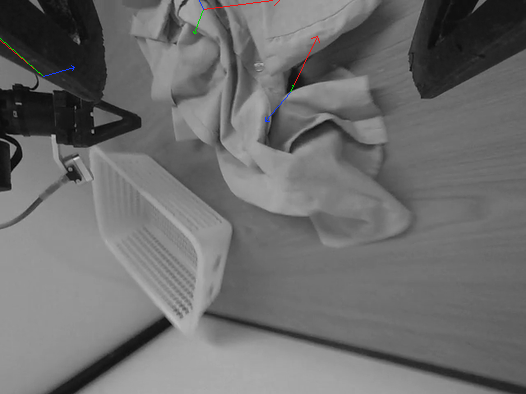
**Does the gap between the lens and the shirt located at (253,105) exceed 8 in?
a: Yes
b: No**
a

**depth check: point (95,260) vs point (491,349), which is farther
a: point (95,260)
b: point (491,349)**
a

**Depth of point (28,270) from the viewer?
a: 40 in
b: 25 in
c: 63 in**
b

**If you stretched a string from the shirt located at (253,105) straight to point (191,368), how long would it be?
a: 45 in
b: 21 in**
b

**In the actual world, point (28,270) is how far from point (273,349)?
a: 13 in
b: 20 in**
b

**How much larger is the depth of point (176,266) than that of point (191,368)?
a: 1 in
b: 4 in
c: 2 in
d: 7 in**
b

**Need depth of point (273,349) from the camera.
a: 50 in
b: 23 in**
b

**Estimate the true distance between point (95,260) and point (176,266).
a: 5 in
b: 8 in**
b

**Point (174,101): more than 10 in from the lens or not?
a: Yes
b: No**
a

